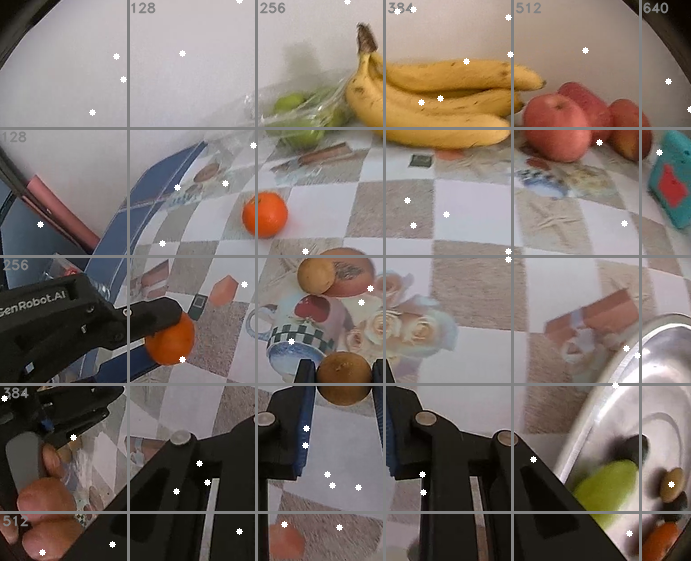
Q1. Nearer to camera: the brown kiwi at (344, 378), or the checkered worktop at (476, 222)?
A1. brown kiwi

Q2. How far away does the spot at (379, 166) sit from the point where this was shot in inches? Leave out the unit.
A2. 9.4

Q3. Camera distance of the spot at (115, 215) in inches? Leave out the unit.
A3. 17.5

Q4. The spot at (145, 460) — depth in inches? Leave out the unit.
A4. 6.2

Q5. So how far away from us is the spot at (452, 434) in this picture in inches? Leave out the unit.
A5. 2.6

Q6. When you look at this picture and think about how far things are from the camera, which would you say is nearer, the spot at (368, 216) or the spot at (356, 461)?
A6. spot at (356, 461)

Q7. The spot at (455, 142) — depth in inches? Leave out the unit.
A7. 8.4

